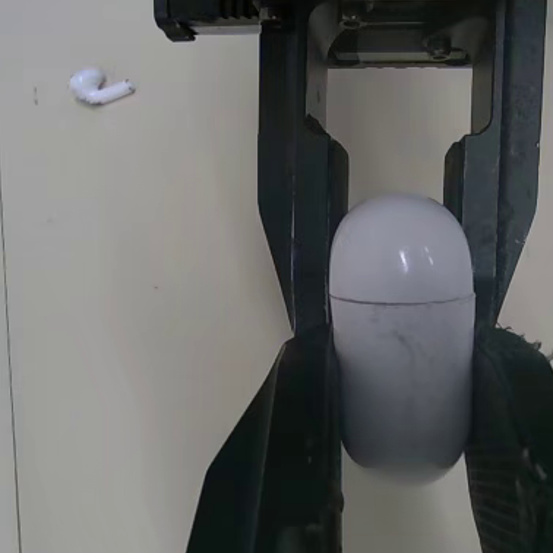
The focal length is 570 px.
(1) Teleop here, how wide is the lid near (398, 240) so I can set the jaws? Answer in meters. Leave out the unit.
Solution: 0.020
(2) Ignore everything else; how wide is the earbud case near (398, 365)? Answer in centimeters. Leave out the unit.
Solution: 2.0
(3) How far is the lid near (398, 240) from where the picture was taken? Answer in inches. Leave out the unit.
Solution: 3.1
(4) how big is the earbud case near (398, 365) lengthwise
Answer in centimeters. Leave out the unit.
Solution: 4.1
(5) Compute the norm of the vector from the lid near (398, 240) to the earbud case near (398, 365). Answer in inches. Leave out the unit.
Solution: 0.7
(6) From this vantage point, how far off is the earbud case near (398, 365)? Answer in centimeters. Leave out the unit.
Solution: 7.8
